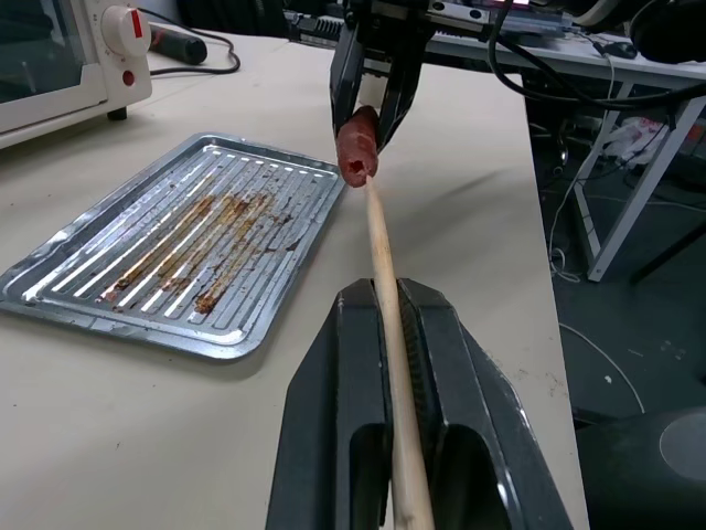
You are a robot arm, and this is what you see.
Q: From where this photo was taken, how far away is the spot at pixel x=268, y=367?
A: 19.4 centimeters
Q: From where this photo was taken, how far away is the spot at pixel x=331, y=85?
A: 23.7 centimeters
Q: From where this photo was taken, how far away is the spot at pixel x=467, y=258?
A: 28.0 centimeters
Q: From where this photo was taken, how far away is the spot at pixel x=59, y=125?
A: 32.4 centimeters
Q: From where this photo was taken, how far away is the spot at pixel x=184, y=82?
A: 54.4 centimeters
